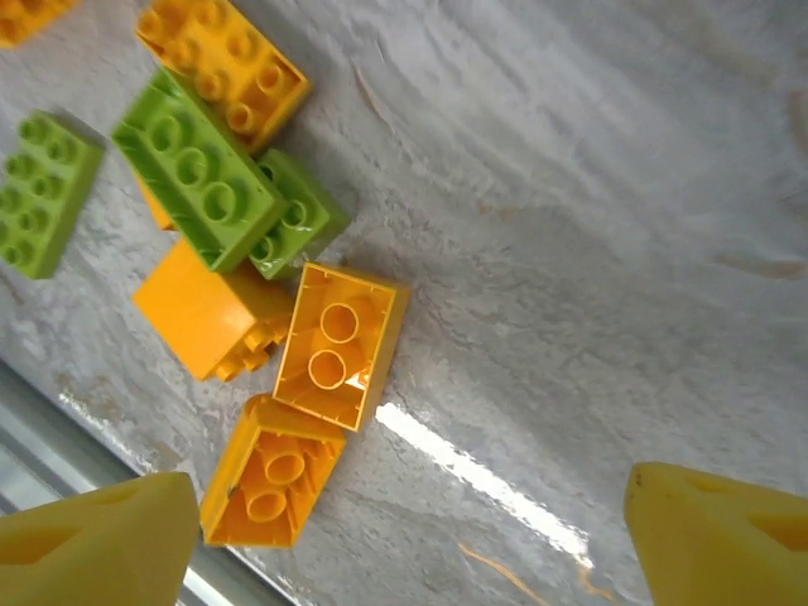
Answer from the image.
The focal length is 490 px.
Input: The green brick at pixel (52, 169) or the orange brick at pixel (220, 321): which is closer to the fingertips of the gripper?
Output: orange brick
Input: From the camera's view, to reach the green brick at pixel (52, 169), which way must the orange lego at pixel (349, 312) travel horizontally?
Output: left
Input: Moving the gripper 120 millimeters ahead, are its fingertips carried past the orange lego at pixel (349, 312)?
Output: Yes.
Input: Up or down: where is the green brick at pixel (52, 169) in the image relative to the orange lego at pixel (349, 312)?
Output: up
